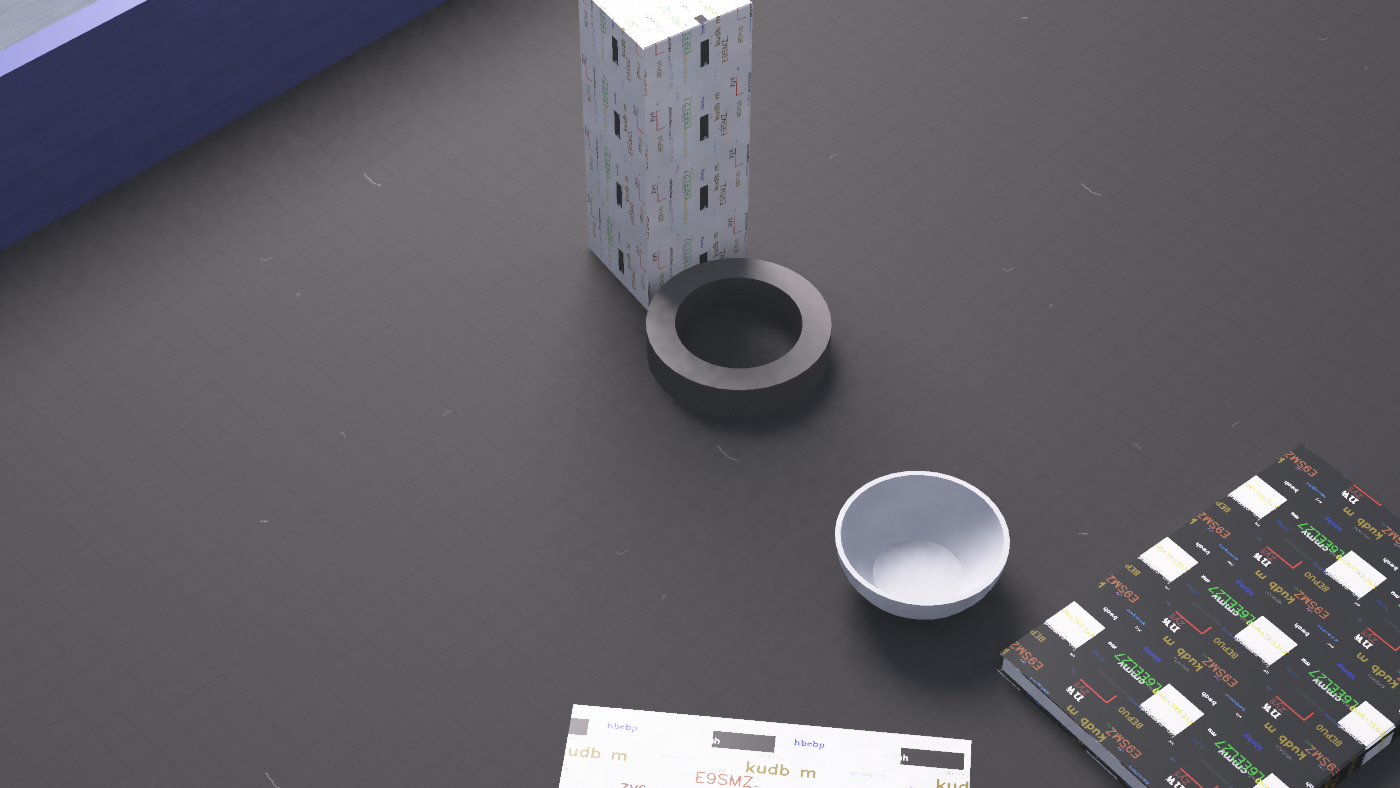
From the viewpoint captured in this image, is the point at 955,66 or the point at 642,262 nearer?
the point at 642,262

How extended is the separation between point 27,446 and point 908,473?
20.03 inches

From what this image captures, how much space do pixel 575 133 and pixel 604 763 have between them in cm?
49.6

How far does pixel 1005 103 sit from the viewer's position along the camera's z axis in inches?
64.57

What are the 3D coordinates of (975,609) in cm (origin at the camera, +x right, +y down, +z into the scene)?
(15.1, 11.8, 135.1)

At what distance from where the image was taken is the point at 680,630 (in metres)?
1.340

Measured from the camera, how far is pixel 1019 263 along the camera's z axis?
1536 mm

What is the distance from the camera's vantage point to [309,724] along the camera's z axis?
129.8 cm

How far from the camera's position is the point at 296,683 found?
4.317 feet

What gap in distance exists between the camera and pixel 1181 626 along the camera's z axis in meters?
1.324

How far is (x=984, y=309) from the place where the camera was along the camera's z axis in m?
1.509

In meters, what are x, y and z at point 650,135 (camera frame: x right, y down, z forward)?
(-0.028, -0.147, 1.404)

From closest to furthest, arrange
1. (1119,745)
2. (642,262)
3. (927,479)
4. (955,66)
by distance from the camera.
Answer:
1. (1119,745)
2. (927,479)
3. (642,262)
4. (955,66)

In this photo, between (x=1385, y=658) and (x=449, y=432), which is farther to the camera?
(x=449, y=432)

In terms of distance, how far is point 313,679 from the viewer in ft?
4.323

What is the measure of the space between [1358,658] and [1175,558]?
0.111 m

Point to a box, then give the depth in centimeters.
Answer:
(665, 134), 141.1 centimeters

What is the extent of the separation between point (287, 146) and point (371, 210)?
0.086 metres
